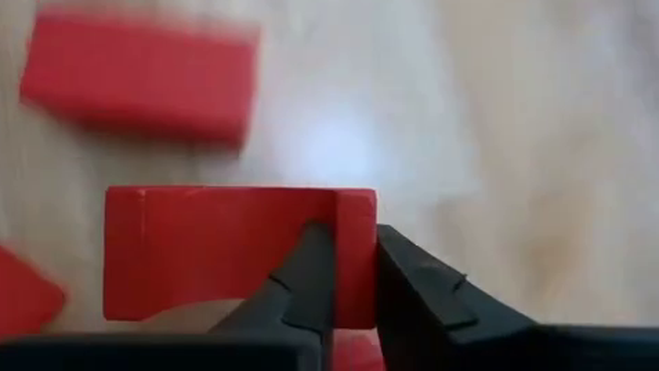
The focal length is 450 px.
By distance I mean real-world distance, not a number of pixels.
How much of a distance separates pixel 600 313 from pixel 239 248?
0.437 feet

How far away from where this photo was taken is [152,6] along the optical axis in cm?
15.2

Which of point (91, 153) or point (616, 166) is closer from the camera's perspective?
point (91, 153)

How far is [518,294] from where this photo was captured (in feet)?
0.530

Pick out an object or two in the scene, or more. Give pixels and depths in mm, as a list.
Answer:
- red block (223, 253): 114 mm

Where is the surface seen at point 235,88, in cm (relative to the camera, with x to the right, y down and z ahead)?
(-2.6, -2.7, 12.3)

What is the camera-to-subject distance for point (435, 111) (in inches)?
6.45

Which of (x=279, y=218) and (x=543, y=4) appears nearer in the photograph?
(x=279, y=218)

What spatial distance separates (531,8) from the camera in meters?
0.174

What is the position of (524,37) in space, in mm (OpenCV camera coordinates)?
(74, -57, 173)

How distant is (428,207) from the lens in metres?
0.160

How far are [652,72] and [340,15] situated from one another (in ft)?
0.413

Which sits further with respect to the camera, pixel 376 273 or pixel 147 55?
pixel 147 55

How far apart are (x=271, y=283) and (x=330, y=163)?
0.279 ft

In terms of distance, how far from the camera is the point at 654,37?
7.14 inches

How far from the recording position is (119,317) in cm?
10.8

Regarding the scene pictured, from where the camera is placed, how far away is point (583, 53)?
0.176 m

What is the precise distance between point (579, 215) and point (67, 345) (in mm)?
174
